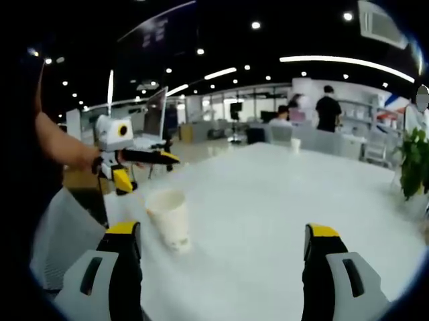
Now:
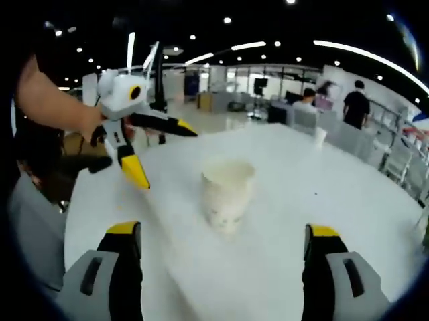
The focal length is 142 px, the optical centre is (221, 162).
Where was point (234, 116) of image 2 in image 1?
[215, 143]
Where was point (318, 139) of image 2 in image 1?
[294, 148]
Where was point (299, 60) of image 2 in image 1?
[269, 79]
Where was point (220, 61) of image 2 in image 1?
[195, 91]
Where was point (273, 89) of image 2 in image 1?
[248, 112]
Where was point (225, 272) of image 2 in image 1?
[256, 228]
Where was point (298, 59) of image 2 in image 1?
[268, 78]
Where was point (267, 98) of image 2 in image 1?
[244, 121]
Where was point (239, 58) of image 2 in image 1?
[212, 86]
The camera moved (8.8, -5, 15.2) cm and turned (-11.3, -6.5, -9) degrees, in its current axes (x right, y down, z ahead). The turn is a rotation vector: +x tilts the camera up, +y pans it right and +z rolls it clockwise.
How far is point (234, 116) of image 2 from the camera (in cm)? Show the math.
Same point in image 1: (215, 143)
Lens distortion: small
With the camera's turn undone = (215, 143) rotated by (11.3, 6.5, 9) degrees = (237, 114)
Parallax in x = 237 - 234 = 3 px, too small to triangulate
Estimated depth ≈ 484.9 cm
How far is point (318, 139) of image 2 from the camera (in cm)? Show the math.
Same point in image 1: (294, 148)
Lens distortion: too large to triangulate
Estimated depth ≈ 63.1 cm
